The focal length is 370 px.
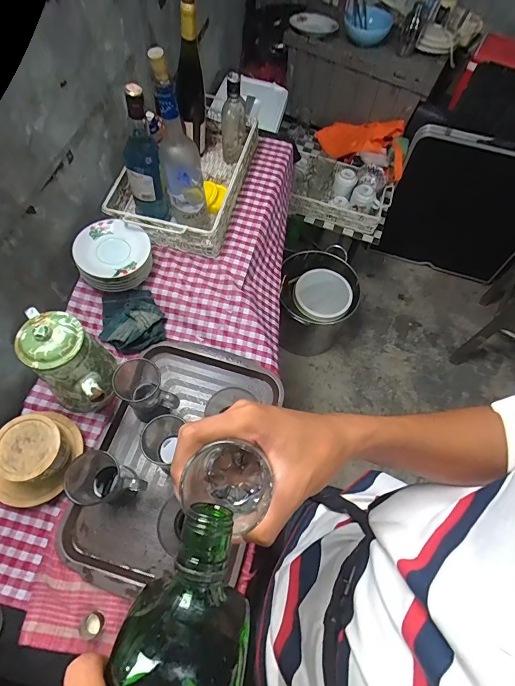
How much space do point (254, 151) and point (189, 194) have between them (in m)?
0.318

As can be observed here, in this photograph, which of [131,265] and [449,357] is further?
[449,357]

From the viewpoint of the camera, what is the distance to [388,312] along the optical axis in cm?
173.7

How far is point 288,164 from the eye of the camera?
1004 mm

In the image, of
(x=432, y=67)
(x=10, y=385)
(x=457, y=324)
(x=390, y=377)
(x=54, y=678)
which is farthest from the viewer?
(x=457, y=324)

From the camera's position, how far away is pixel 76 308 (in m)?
0.780

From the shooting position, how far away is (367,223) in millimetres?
1346

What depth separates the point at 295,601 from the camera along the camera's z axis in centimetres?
41.4

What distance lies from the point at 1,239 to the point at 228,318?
1.364ft

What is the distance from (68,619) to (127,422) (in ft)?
1.019

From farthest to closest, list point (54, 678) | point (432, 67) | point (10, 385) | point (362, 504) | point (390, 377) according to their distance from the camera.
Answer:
point (390, 377)
point (432, 67)
point (10, 385)
point (54, 678)
point (362, 504)

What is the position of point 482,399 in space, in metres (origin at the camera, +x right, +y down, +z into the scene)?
(0.978, 0.246, 1.596)

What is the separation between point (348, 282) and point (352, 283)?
0.054ft

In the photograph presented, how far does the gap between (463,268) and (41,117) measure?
1.830 metres

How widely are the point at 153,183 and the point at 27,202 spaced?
0.232 m

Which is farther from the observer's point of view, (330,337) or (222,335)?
(330,337)

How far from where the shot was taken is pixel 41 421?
0.592m

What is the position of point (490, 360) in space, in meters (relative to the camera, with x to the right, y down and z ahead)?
(1.052, 0.079, 1.657)

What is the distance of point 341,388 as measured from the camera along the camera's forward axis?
152.1cm

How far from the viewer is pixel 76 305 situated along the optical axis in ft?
2.569

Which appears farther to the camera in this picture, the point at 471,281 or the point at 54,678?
the point at 471,281

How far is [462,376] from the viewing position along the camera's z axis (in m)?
1.629

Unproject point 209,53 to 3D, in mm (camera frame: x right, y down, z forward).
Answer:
(-168, -1025, 1301)
